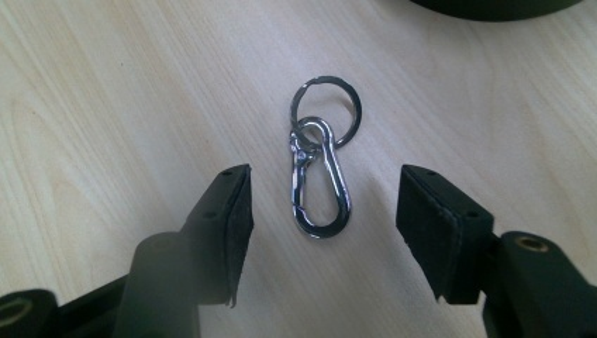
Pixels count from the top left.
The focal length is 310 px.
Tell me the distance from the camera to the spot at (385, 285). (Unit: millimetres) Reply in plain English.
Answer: I'd estimate 123 mm.
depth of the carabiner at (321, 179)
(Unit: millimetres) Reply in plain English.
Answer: About 129 mm from the camera.
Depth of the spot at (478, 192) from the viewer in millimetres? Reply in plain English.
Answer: Depth: 126 mm.
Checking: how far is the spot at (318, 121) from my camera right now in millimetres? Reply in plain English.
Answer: Looks like 129 mm.
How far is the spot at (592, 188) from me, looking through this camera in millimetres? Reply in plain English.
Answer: I'd say 125 mm.
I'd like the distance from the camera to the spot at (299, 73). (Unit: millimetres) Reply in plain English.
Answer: The camera is 135 mm from the spot at (299, 73).
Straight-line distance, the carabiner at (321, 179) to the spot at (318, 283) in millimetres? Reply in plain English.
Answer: About 43 mm.
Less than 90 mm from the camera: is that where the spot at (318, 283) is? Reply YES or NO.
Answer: NO
